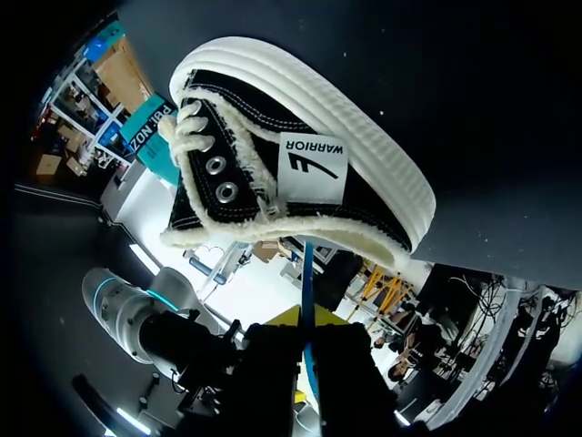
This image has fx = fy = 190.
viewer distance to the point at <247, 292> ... 296.0 cm
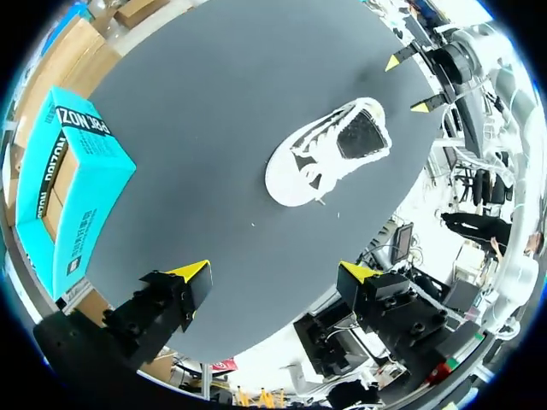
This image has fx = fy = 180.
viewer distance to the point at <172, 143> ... 24.9 cm
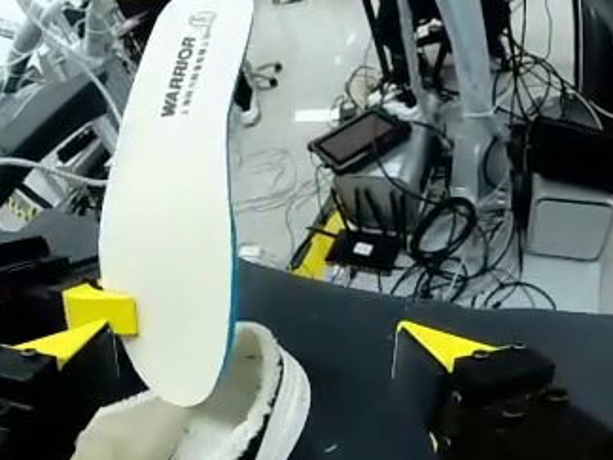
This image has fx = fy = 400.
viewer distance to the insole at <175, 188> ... 18.4 cm
